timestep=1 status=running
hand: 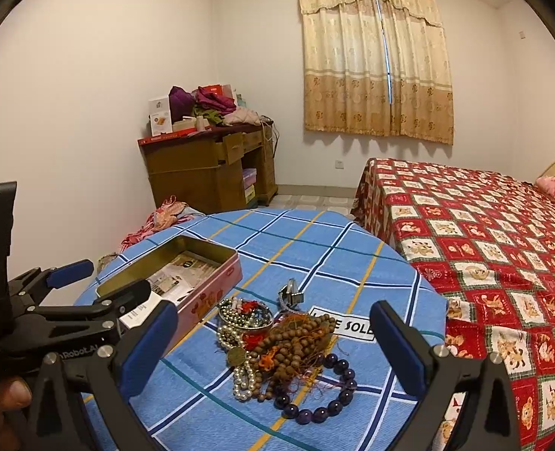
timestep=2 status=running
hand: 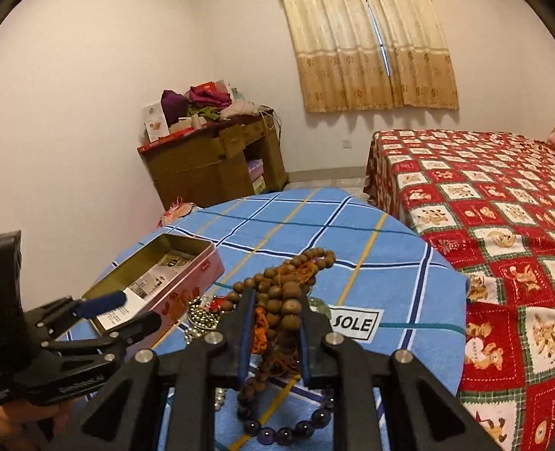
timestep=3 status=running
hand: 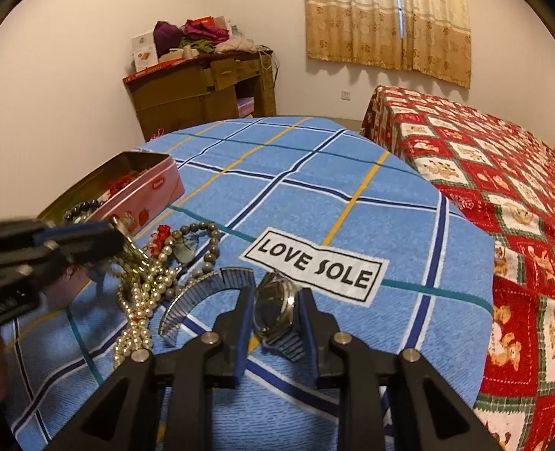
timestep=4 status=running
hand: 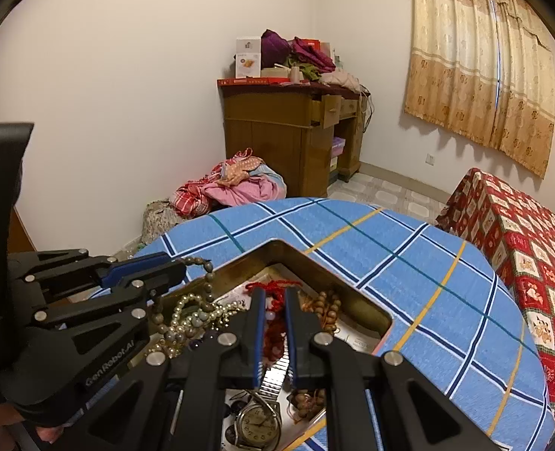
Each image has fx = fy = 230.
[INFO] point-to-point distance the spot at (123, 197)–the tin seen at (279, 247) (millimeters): 1002
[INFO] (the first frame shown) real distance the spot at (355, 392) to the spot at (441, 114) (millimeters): 2346
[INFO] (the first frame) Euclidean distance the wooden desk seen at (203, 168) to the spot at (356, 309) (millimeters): 1210
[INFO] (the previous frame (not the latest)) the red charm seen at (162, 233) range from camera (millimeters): 169
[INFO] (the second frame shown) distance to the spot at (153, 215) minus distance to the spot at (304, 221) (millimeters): 1036
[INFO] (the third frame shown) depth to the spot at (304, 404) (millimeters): 82
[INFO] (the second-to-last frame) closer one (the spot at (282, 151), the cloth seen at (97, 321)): cloth seen at (97, 321)
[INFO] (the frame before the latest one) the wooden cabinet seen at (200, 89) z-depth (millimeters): 987
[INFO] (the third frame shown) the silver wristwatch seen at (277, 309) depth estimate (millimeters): 110
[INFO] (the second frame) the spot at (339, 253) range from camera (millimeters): 281
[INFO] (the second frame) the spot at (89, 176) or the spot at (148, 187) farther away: spot at (148, 187)
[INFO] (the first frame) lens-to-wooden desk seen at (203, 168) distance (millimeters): 1261
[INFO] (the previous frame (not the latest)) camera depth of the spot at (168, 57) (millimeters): 980
